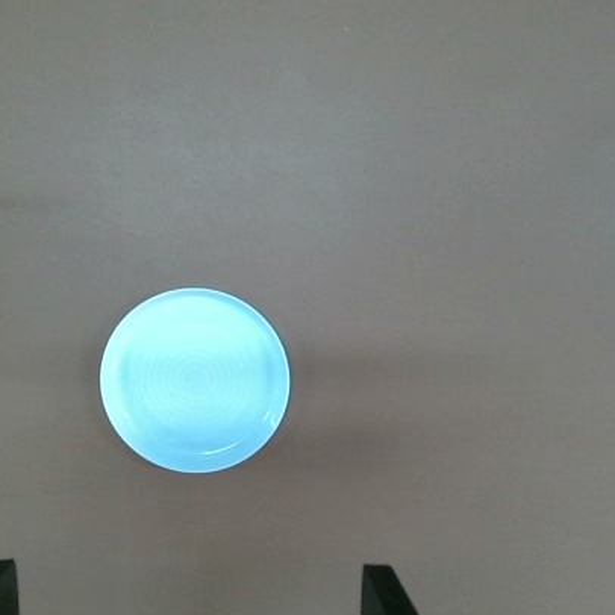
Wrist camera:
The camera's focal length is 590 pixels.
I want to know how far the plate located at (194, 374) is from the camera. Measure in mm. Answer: Close to 591 millimetres.
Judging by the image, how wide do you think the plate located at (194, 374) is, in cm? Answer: That'd be about 18.6 centimetres.
